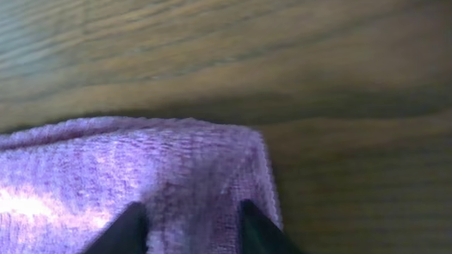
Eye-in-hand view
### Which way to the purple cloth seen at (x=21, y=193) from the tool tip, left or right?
left

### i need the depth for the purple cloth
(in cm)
14.4 centimetres

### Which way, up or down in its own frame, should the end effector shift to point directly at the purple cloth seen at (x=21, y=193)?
down

